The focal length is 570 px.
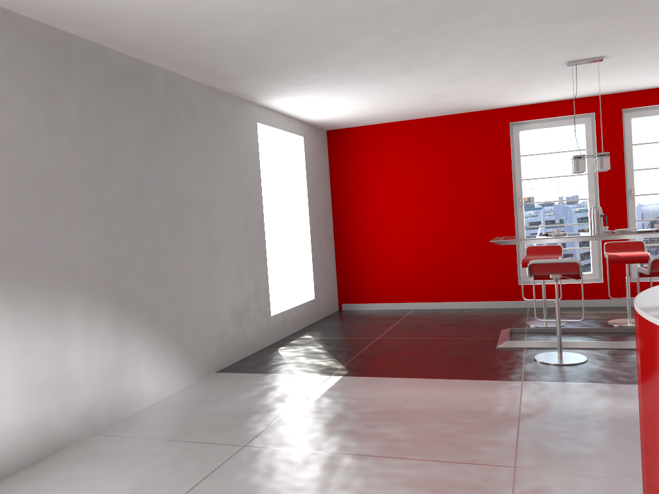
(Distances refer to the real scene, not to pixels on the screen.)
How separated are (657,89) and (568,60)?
7.56 feet

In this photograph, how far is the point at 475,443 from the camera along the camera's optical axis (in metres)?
3.13

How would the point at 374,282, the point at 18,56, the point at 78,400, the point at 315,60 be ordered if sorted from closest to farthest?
the point at 18,56 < the point at 78,400 < the point at 315,60 < the point at 374,282

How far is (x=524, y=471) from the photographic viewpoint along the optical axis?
2757mm

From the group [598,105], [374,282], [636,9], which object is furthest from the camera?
[374,282]

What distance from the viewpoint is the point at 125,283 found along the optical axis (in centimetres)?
406

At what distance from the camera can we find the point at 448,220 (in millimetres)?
7678

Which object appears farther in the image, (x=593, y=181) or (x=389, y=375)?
(x=593, y=181)

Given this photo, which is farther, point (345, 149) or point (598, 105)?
point (345, 149)

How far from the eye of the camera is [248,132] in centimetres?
593

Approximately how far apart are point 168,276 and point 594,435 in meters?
3.17

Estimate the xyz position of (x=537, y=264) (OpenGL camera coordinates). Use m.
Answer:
(1.68, -0.14, -4.59)

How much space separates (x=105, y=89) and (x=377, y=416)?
2.89 metres

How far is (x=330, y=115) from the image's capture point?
7080mm

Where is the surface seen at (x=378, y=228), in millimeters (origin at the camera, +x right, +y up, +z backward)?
(683, 267, -8022)

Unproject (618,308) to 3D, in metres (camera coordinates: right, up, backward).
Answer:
(3.50, -0.74, -6.91)

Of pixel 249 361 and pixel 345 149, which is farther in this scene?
pixel 345 149

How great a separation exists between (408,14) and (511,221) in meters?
4.25

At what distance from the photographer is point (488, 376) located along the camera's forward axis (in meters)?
4.40

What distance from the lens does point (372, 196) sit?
8.02 meters

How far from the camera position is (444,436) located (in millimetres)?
3261

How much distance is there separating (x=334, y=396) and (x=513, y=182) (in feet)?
14.9

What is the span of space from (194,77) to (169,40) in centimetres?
99
